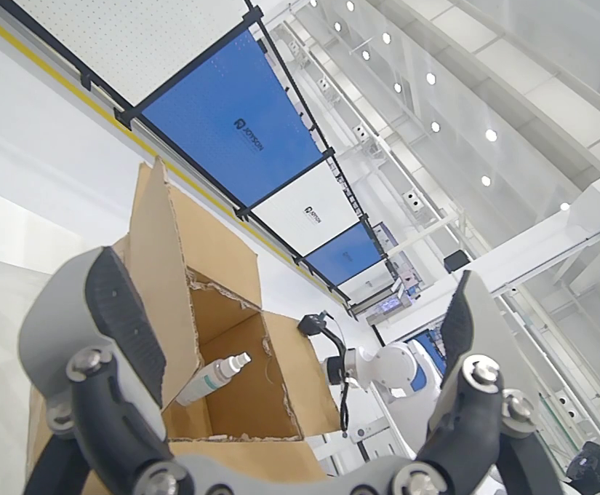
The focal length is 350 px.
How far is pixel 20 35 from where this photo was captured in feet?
5.941

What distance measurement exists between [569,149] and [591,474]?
5.090 meters

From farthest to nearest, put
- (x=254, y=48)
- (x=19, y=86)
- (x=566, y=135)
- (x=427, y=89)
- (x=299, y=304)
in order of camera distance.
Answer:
(x=427, y=89)
(x=566, y=135)
(x=299, y=304)
(x=254, y=48)
(x=19, y=86)

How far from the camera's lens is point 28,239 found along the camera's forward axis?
46.2 cm

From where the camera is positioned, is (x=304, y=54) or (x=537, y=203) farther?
(x=304, y=54)

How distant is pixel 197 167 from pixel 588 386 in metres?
7.488

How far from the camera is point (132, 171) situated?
7.025 feet

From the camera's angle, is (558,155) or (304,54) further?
(304,54)

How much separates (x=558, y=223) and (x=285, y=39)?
6.114 metres

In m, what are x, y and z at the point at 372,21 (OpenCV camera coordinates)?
(1.533, -4.785, 7.386)

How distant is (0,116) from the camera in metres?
1.393

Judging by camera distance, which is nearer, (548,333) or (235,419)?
(235,419)

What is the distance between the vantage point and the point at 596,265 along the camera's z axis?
5.430 meters

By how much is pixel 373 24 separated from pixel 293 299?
661.4 cm

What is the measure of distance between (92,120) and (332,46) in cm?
710.8

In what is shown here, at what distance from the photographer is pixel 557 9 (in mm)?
4257

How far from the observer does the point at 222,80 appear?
248.8cm

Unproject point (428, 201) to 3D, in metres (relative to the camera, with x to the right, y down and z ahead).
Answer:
(2.545, -0.911, 6.939)

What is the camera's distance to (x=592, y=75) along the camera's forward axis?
4326 mm

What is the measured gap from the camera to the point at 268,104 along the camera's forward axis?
109.65 inches

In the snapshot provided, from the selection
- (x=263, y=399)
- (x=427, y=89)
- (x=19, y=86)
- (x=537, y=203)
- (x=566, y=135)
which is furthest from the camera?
(x=427, y=89)

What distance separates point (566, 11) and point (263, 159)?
14.155 feet

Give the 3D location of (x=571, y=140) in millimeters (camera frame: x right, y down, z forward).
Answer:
(3749, -1479, 4751)
